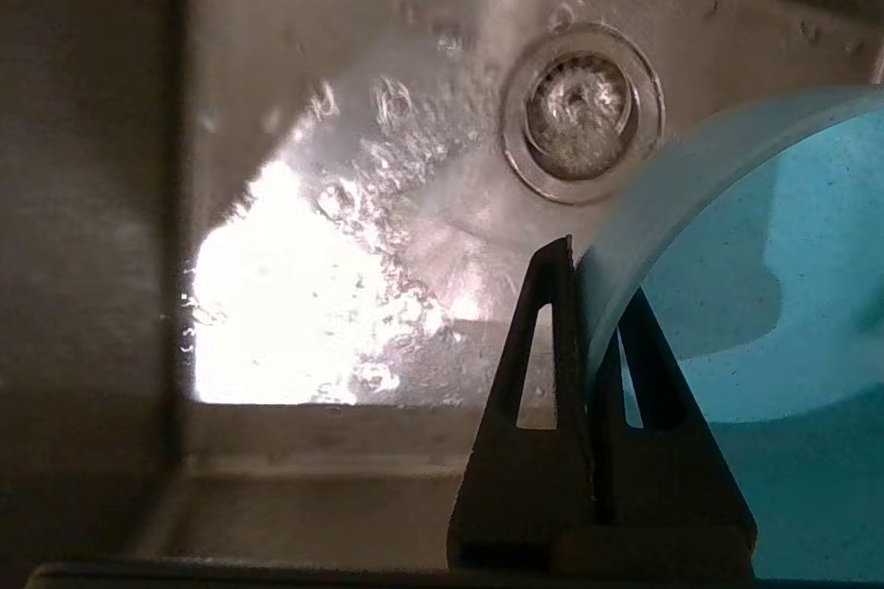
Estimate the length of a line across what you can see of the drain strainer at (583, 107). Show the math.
Actual size: about 12.1 cm
Edge pixels: (525, 182), (632, 46)
Size in pixels = sqrt((632 - 525)^2 + (182 - 46)^2) = 173 px
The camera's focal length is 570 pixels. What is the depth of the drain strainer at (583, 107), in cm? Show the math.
Depth = focal length * actual size / size in pixels = 570 * 12.1 / 173 = 39.9 cm
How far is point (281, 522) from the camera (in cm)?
36.1
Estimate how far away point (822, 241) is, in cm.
15.5
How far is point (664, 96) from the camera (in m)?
0.414
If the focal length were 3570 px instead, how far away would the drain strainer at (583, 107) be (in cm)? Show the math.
Depth = focal length * actual size / size in pixels = 3570 * 12.1 / 173 = 249.7 cm
